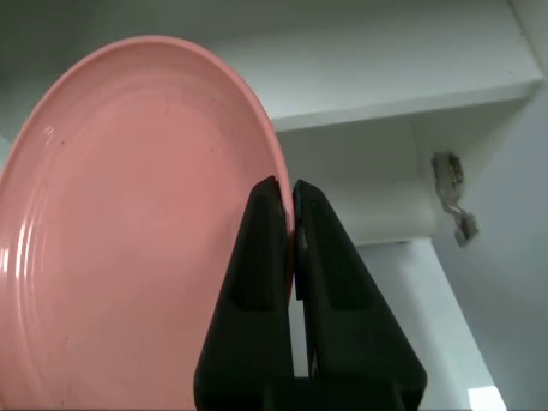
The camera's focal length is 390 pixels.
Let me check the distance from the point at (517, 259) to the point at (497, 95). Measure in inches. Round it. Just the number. 6
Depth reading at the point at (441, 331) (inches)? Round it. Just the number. 23
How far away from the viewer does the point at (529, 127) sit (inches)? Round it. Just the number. 11
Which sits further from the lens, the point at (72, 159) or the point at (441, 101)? point at (441, 101)
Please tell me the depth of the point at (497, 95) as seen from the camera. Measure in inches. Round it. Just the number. 11
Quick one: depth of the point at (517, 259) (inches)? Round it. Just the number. 13
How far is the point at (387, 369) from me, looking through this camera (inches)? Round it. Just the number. 3
